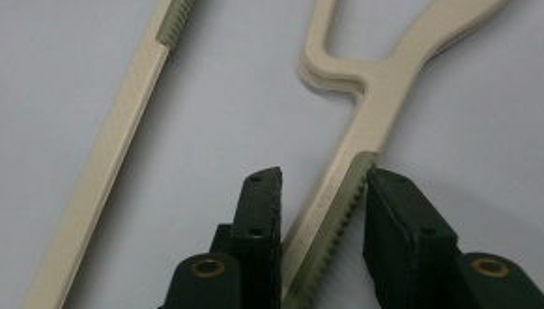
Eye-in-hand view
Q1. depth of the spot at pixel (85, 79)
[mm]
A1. 155 mm

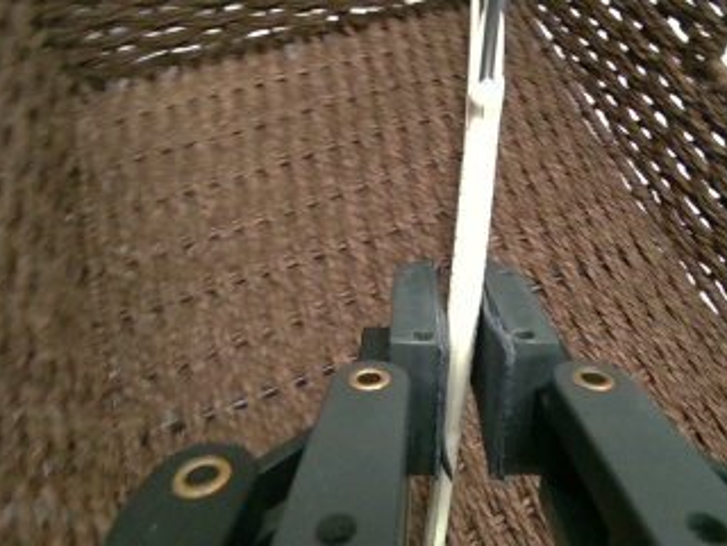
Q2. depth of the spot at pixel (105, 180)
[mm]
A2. 233 mm

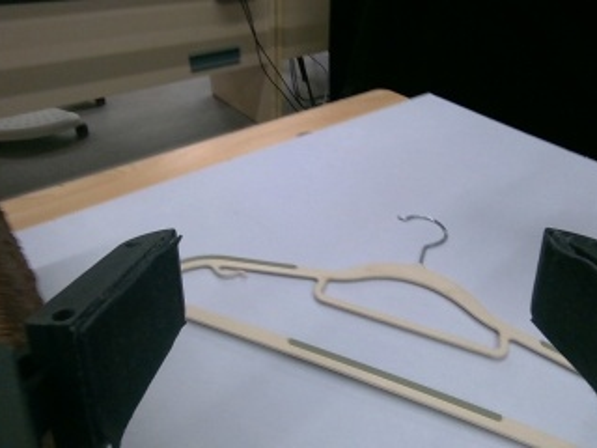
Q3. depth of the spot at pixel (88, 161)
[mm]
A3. 1651 mm

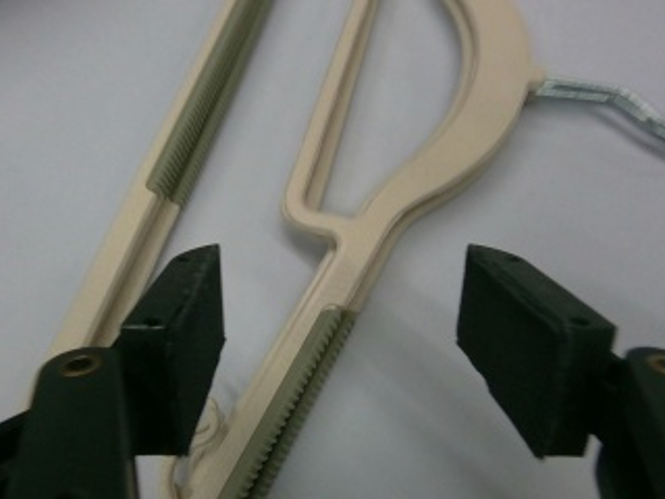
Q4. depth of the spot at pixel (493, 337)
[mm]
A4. 90 mm

